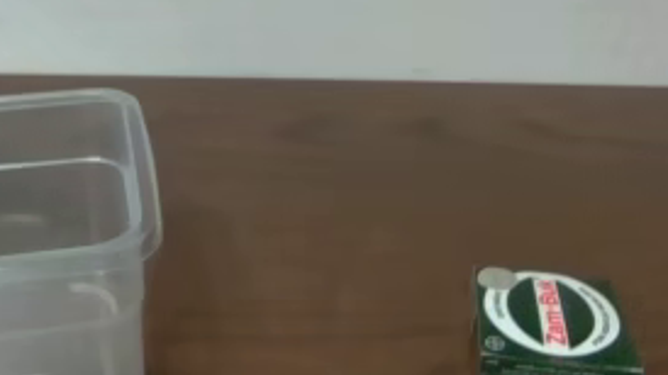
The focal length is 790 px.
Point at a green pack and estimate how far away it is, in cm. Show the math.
Pixel: (557, 349)
Endpoints: (477, 331), (634, 348)
Apparent span = sqrt((634 - 477)**2 + (348 - 331)**2) = 158 px
Actual span ~ 6.2 cm
Distance = focal length * actual span / apparent span = 790 * 6.2 / 158 = 31.0 cm
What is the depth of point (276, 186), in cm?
47.5
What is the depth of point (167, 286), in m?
0.393
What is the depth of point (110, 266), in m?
0.250
